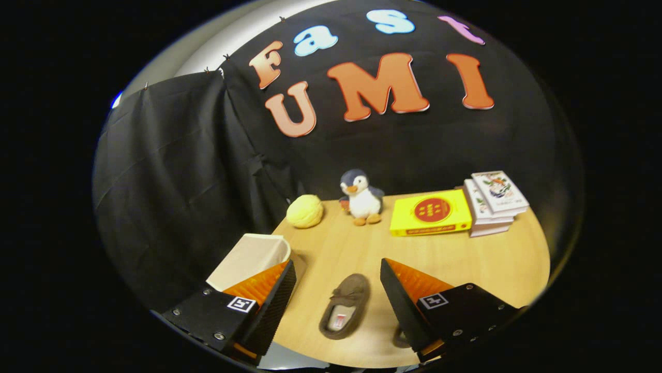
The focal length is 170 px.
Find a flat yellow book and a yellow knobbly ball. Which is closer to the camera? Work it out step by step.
Flat yellow book: pixel (431, 212), depth ≈ 52.3 cm
Yellow knobbly ball: pixel (305, 210), depth ≈ 70.4 cm
Depths: 52.3 < 70.4
Closer to the camera: flat yellow book
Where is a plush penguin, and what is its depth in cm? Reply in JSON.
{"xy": [361, 198], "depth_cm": 62.9}
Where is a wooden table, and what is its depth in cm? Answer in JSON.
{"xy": [465, 259], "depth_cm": 35.3}
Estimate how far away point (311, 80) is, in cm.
60.9
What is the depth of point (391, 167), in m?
0.760
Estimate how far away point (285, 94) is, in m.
0.700
